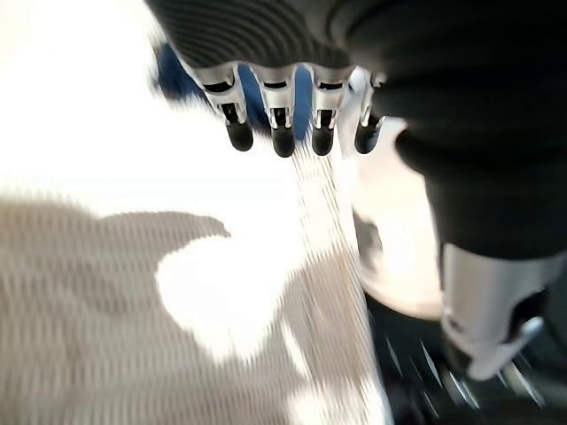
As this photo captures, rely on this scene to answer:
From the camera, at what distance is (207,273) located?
0.26 m

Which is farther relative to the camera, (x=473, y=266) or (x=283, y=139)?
(x=283, y=139)

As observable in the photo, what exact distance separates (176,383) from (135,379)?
3.2 cm

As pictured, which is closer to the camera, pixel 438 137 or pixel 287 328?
pixel 438 137

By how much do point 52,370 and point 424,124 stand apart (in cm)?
25.1

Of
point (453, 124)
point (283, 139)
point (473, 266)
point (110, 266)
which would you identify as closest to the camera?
point (453, 124)

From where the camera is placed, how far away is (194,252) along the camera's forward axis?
0.838 feet

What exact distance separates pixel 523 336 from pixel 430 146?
0.07 m

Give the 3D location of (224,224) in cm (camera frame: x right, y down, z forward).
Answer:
(-6.4, -0.4, 27.3)

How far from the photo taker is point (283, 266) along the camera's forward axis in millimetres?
298

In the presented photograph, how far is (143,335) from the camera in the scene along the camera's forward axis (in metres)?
0.22

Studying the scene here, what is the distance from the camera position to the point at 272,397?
0.860 feet

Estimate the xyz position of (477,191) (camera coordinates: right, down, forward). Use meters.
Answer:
(0.044, -0.009, 0.066)

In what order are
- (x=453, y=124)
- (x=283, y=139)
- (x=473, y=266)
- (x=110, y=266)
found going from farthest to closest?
1. (x=110, y=266)
2. (x=283, y=139)
3. (x=473, y=266)
4. (x=453, y=124)

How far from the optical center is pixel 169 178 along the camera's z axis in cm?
25.3

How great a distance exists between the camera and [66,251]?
0.21 meters

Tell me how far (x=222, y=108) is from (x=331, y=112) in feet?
0.19

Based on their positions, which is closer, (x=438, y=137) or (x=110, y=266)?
(x=438, y=137)

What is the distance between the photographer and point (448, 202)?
72 mm

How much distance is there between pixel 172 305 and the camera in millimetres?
240

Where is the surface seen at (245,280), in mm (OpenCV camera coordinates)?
(-44, 52, 275)

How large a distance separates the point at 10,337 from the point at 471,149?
0.26m

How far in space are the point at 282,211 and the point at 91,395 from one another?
0.22m
